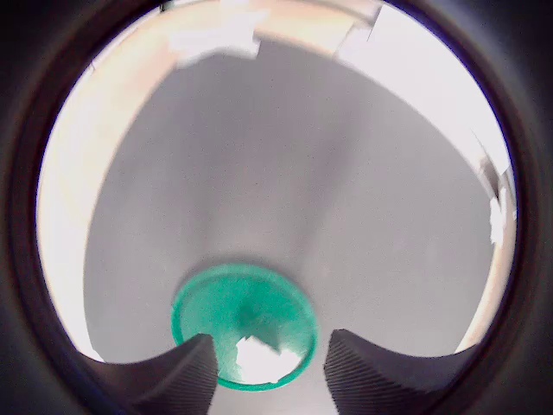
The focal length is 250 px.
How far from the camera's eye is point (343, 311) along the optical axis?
5.07 inches

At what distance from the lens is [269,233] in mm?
131

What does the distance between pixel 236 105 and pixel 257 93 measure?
0.64 inches

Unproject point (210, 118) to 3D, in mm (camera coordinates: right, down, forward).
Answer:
(-43, -60, 136)

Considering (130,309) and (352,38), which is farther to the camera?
(352,38)

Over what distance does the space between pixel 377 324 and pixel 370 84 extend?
0.562 feet

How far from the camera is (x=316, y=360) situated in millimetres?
124

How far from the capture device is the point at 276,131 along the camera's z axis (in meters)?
0.136

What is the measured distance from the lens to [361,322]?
0.421ft

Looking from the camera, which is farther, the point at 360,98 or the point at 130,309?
the point at 360,98

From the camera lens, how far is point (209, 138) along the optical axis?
0.442 ft

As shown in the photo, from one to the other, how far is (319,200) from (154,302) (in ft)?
0.391

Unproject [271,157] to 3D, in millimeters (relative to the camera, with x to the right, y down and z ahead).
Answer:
(-4, -31, 135)

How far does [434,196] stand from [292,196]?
0.346ft

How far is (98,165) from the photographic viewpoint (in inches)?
5.15

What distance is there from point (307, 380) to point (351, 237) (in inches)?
4.02

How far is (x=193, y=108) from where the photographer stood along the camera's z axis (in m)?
0.136

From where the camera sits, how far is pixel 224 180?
133mm

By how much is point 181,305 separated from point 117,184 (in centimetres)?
9.3

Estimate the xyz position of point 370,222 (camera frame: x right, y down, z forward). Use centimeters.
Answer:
(5.3, 0.5, 13.5)
